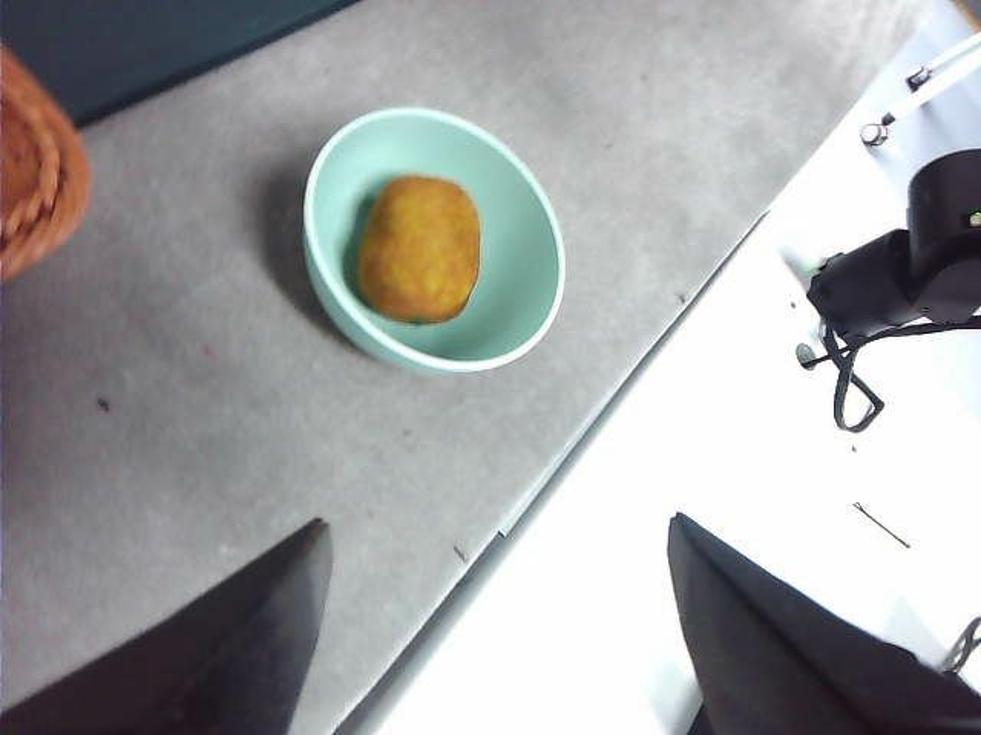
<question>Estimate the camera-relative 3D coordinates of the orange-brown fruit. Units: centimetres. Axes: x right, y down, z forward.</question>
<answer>(-3.7, -5.3, 30.3)</answer>
